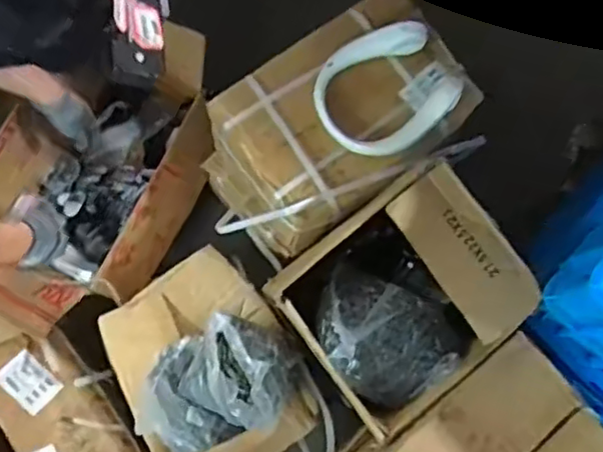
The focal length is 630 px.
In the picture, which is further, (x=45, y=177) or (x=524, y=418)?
(x=45, y=177)

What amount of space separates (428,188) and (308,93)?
225 mm

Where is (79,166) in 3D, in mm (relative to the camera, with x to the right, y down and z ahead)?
(-388, -104, 1104)

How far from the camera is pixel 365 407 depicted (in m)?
0.818

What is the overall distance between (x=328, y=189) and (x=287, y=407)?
0.305 m

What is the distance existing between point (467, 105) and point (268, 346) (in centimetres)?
44.4

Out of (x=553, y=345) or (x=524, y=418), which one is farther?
(x=553, y=345)

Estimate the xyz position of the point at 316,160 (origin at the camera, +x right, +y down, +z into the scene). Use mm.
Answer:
(20, -92, 881)

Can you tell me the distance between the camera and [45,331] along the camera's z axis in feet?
3.033

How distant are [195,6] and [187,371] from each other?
855 mm

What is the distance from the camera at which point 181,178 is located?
3.484ft

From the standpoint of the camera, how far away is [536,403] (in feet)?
2.624

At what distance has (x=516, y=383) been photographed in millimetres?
801

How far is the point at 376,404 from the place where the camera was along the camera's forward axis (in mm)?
828

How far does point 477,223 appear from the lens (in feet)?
2.615

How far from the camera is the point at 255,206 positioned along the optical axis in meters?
0.999

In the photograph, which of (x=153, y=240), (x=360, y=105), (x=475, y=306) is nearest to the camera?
(x=475, y=306)

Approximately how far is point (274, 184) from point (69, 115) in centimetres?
32.0

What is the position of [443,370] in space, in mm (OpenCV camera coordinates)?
(186, 190, 830)

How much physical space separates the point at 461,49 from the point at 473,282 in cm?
50.9

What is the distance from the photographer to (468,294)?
2.601 feet

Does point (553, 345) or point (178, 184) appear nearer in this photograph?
point (553, 345)

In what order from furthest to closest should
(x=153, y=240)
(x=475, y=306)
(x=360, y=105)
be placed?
1. (x=153, y=240)
2. (x=360, y=105)
3. (x=475, y=306)
